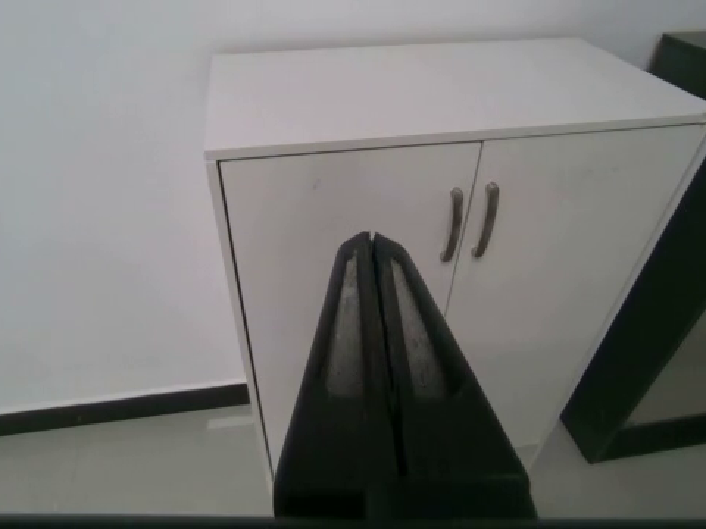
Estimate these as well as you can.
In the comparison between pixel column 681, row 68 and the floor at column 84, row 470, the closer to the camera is pixel column 681, row 68.
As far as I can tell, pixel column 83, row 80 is 55.8 centimetres from the camera.
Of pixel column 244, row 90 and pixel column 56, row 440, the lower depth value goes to pixel column 244, row 90.
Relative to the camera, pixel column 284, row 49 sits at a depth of 58.3 centimetres.
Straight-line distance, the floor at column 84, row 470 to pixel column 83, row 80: 71.7 centimetres.
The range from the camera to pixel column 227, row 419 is 97.2 centimetres.
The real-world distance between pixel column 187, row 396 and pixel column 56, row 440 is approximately 26.9 centimetres.
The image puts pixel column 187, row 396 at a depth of 94.9 centimetres.
